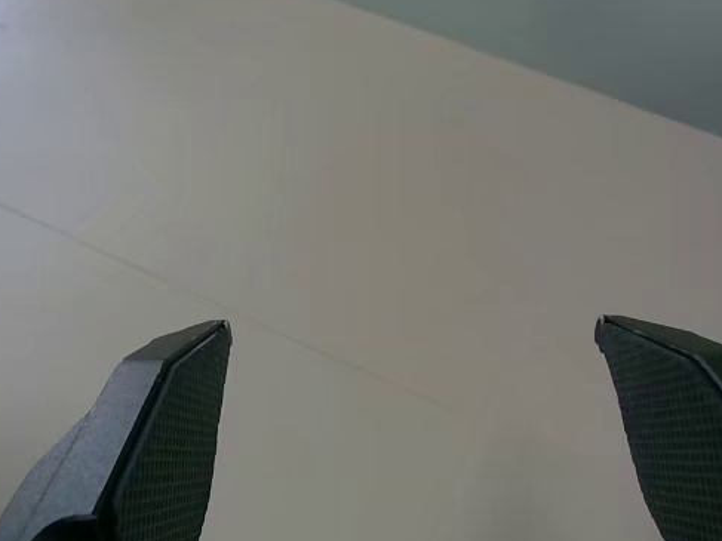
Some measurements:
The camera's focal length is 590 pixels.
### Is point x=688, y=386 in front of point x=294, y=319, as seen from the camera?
yes

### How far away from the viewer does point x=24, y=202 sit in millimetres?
about 304mm

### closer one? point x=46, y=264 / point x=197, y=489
point x=197, y=489

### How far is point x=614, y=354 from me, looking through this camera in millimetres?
about 98mm

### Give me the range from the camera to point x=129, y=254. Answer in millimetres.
about 294mm

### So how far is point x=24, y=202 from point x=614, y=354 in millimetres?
about 307mm

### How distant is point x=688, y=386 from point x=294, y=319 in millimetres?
about 224mm

